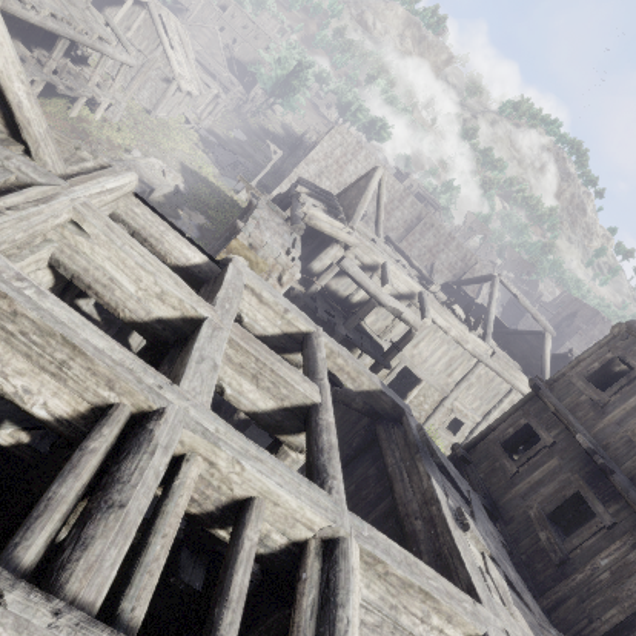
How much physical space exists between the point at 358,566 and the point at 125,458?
2.55m

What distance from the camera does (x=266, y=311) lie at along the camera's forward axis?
918 centimetres

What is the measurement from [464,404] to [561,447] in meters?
13.5

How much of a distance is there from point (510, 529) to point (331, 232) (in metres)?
12.2

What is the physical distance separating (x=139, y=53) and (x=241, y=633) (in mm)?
39389

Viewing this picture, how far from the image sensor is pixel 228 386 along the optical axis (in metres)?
6.87

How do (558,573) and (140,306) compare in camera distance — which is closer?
(140,306)

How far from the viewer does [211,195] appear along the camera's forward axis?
32327mm

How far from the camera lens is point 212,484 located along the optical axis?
4908mm

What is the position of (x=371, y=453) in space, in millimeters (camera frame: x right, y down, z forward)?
(1072, 2658, 10155)

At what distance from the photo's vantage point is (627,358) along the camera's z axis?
12.0m

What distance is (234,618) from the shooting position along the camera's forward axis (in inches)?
161

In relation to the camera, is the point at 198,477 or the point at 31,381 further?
the point at 198,477

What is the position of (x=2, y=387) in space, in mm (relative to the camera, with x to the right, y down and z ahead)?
(-2651, 563, 4266)

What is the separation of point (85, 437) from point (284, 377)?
309 cm

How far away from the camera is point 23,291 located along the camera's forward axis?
13.9ft

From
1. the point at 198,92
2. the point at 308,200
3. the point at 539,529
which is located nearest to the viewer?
the point at 539,529

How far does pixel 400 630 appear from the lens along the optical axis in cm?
519

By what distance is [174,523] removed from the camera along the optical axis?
4191 millimetres

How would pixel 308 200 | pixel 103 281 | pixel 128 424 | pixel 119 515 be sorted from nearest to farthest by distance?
pixel 119 515 → pixel 128 424 → pixel 103 281 → pixel 308 200

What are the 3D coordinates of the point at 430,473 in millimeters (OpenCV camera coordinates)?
(1870, 2517, 8382)

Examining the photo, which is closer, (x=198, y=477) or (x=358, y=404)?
(x=198, y=477)

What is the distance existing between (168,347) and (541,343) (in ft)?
88.2
